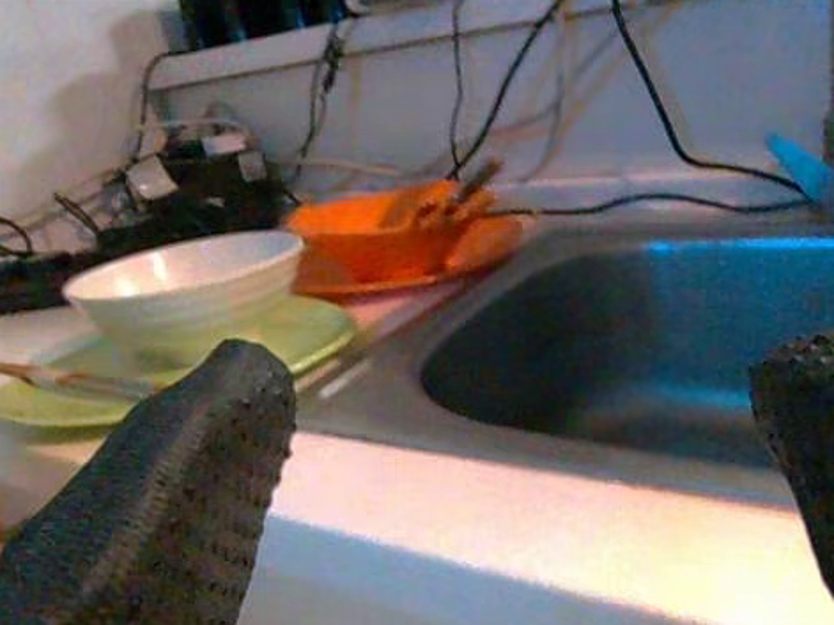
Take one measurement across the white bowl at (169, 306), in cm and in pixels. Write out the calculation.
True size ≈ 12.8 cm
Endpoints: (99, 326), (295, 273)
Size in the image = √((295 − 99)² + (326 − 273)²) = 203 px
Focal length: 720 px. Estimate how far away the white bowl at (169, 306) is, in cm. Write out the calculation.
Depth = focal length × true size ÷ size in the image = 720 × 12.8 ÷ 203 = 45.4 cm
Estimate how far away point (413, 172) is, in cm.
82.6
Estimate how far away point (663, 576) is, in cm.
23.8
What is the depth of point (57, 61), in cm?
88.1
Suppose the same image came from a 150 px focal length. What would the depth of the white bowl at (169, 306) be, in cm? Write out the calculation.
Depth = focal length × true size ÷ size in the image = 150 × 12.8 ÷ 203 = 9.5 cm
